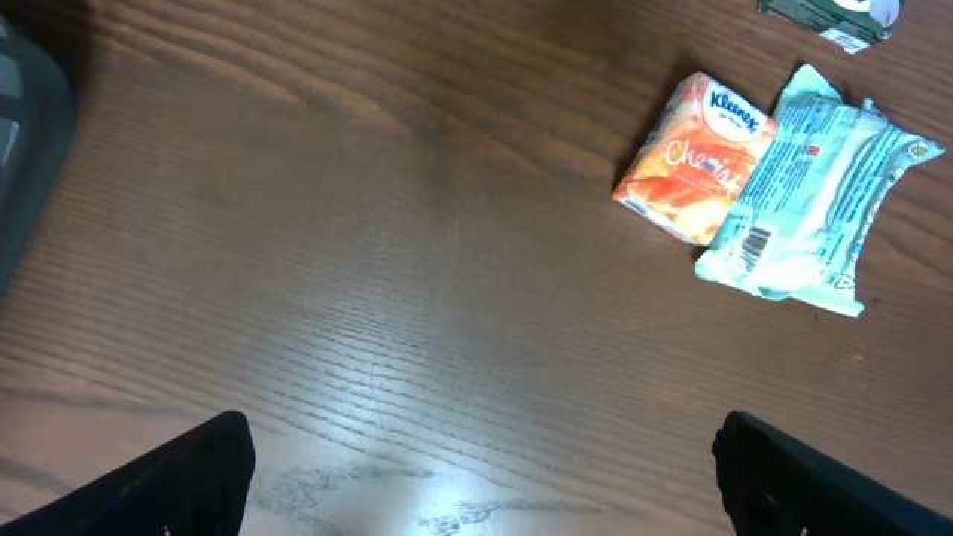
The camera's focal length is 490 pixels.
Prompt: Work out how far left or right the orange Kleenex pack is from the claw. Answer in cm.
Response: The off-center distance of the orange Kleenex pack from the gripper centerline is 11.5 cm to the right.

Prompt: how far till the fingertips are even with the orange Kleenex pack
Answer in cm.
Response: The gripper's remaining advance to be level with the orange Kleenex pack is 17.4 cm.

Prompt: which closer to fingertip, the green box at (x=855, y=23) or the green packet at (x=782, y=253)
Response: Of the two candidates, the green box and the green packet at (x=782, y=253), the one nearest the TCP is the green packet.

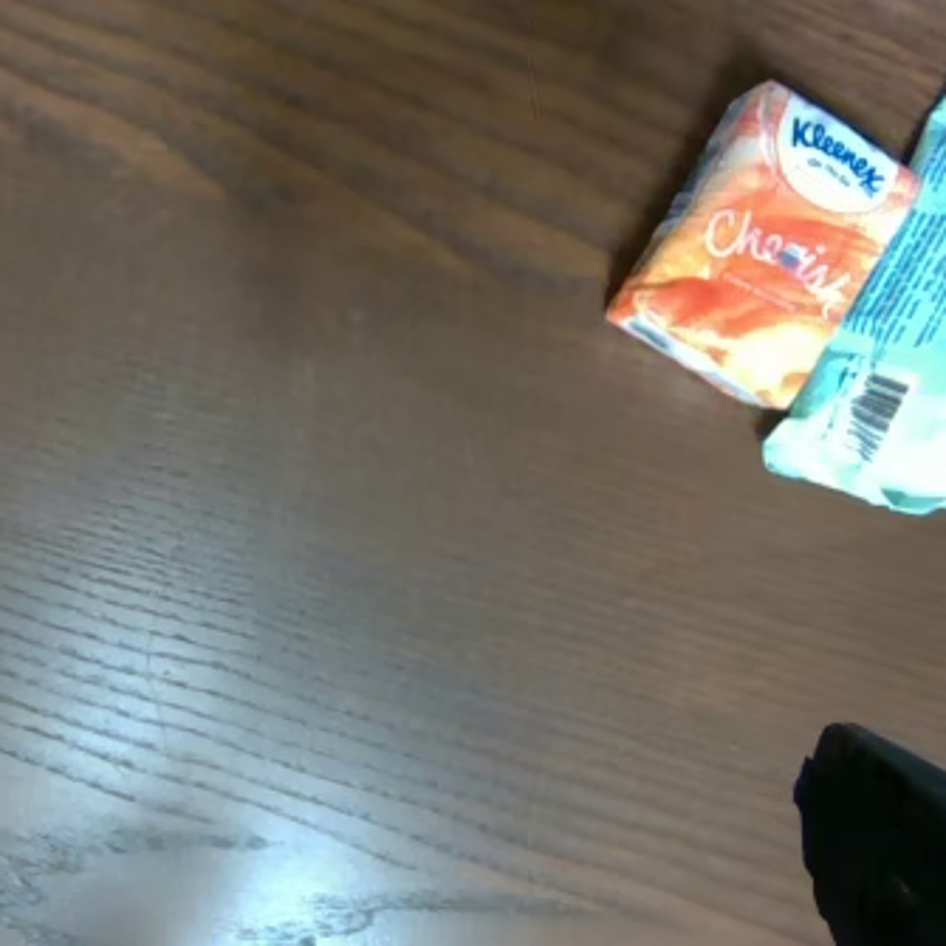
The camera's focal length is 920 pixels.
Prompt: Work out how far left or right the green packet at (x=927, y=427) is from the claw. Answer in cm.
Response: The off-center distance of the green packet at (x=927, y=427) from the gripper centerline is 15.7 cm to the right.

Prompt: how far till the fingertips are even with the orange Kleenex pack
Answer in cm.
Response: The gripper's remaining advance to be level with the orange Kleenex pack is 17.2 cm.

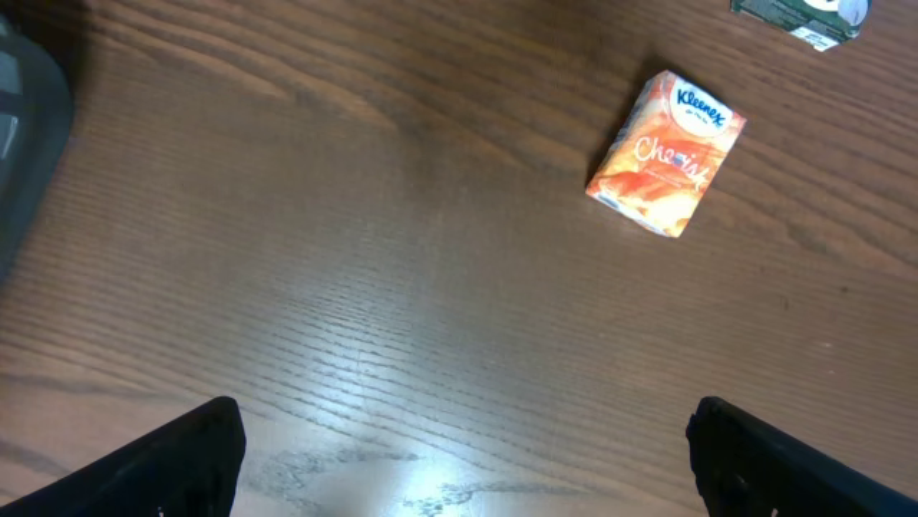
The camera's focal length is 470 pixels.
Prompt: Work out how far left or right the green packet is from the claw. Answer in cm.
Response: The off-center distance of the green packet from the gripper centerline is 19.5 cm to the right.

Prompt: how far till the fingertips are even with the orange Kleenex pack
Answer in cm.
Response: The gripper's remaining advance to be level with the orange Kleenex pack is 17.4 cm.

